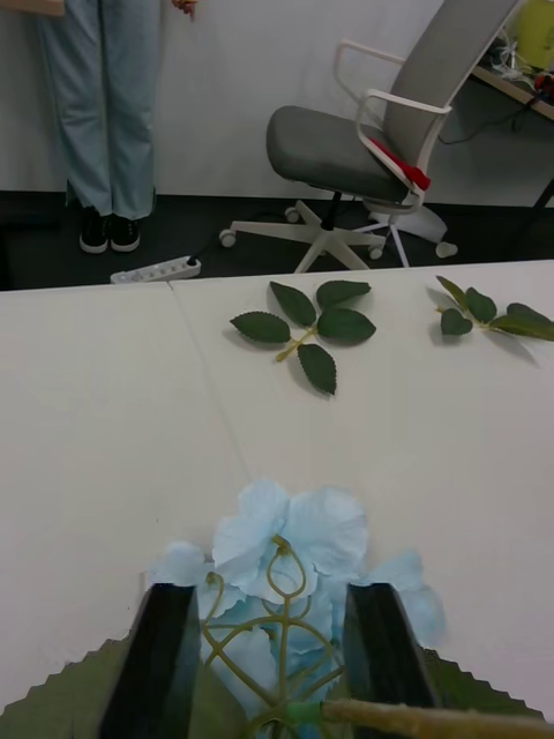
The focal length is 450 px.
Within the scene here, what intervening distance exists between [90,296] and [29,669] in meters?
0.236

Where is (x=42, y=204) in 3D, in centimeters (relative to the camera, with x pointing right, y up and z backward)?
(-85.8, 61.0, -165.8)

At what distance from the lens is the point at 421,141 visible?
1282 millimetres

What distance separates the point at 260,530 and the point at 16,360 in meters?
0.191

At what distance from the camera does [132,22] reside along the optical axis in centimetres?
123.7

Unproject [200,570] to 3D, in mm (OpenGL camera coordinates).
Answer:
(-34, -91, -205)

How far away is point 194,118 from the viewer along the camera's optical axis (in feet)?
5.509

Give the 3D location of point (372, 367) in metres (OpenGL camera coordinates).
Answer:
(0.075, 0.002, -0.350)

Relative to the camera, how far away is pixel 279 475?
267mm

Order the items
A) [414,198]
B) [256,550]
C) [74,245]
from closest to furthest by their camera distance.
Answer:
[256,550] → [414,198] → [74,245]

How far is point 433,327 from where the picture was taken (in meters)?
0.406

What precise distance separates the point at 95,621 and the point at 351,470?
0.159 meters

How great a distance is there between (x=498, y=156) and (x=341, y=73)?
1.116m

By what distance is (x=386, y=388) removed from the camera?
0.337m

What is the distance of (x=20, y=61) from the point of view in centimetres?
135.9

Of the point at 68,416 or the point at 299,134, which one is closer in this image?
the point at 68,416

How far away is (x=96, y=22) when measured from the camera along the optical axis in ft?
4.067

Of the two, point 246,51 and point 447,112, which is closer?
point 447,112

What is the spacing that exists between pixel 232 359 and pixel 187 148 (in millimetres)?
1692

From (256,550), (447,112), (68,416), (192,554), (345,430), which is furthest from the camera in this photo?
(447,112)

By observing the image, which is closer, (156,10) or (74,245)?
(156,10)

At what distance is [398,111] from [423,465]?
152.3 centimetres

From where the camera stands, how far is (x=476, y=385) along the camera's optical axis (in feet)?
1.199
